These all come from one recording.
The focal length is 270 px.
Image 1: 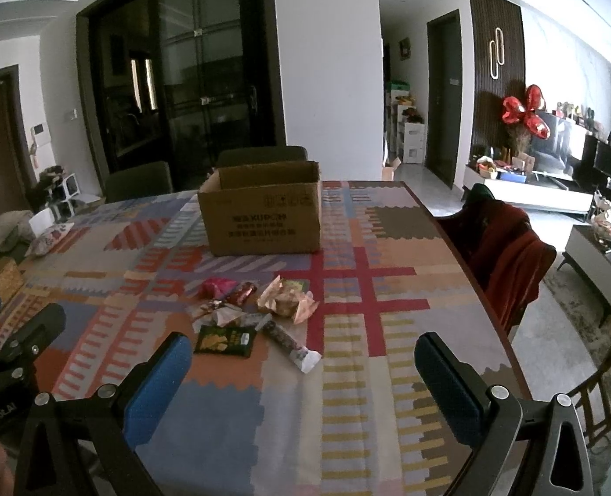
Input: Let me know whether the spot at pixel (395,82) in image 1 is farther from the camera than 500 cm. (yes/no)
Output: No
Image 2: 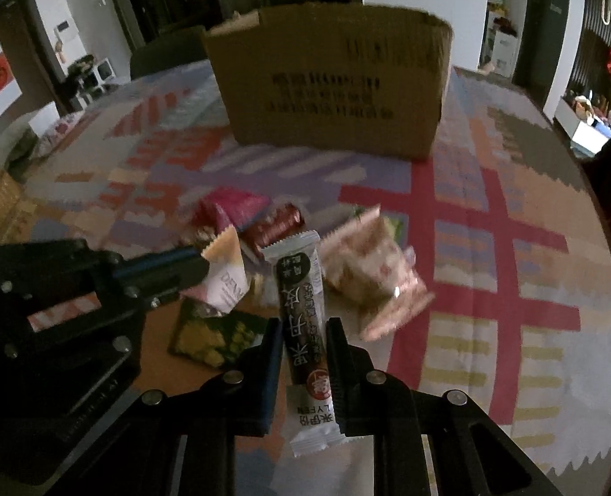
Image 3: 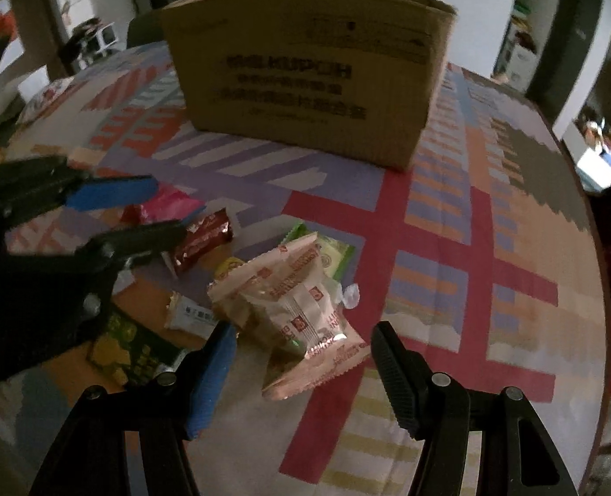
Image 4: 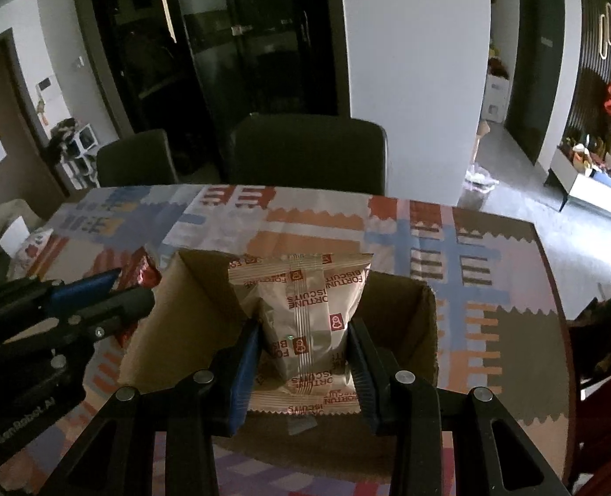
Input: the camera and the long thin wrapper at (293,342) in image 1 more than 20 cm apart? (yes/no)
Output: Yes
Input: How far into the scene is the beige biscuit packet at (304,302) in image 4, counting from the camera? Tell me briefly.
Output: Roughly 11.0 cm.
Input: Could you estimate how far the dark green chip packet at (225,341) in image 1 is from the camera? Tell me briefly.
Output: It's about 36.2 cm away.
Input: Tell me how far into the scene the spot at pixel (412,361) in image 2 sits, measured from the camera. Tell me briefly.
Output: Around 16.6 cm.
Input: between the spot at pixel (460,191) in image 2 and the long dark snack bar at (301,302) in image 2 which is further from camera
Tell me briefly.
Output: The spot at pixel (460,191) in image 2 is deeper.
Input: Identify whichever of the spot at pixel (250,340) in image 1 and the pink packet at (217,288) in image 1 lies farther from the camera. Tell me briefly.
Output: The pink packet at (217,288) in image 1 is the farther one.
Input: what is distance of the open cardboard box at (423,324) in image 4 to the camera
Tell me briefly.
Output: About 19.3 cm.
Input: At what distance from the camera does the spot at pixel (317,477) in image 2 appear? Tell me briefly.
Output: About 12.9 cm.
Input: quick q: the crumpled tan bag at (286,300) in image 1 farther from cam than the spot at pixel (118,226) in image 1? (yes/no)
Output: No
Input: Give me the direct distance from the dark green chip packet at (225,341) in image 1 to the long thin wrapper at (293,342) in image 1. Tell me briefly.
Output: I get 10.0 cm.
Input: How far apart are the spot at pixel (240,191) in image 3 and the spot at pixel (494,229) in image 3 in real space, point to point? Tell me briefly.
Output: That's roughly 22.9 cm.
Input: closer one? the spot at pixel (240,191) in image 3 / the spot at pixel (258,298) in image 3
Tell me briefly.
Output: The closer one is the spot at pixel (258,298) in image 3.
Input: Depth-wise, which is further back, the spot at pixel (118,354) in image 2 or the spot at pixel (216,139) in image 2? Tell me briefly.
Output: It's the spot at pixel (216,139) in image 2.
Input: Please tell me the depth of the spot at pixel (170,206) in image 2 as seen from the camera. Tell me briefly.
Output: Maybe 27.5 cm.
